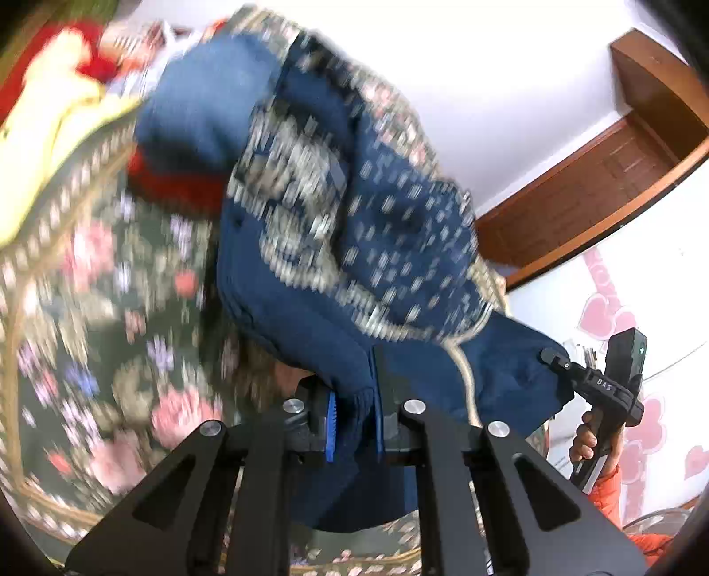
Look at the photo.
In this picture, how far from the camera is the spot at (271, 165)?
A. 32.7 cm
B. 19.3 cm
B.
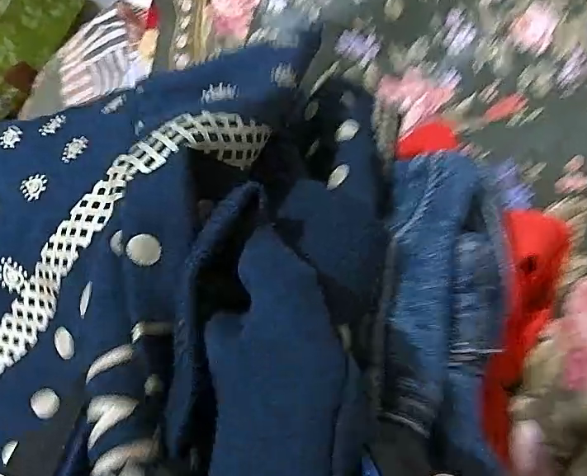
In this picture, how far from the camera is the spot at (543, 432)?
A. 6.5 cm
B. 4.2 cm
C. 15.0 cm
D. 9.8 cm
C.
